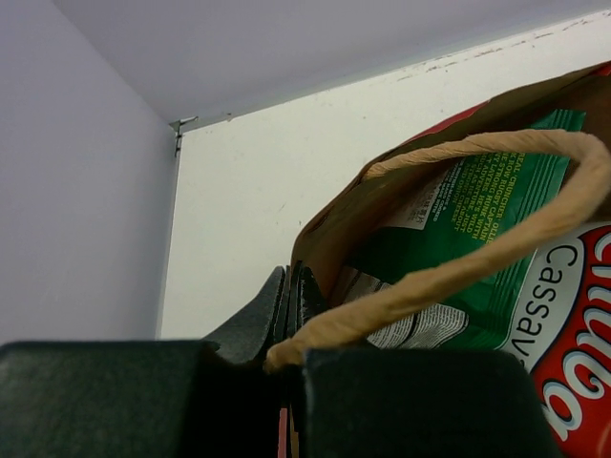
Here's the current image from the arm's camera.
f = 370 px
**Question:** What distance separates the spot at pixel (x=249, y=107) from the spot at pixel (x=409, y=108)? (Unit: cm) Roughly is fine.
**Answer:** approx. 27 centimeters

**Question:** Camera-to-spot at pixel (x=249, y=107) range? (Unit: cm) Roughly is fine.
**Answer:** approx. 62 centimeters

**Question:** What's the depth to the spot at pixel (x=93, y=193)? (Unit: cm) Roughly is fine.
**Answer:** approx. 47 centimeters

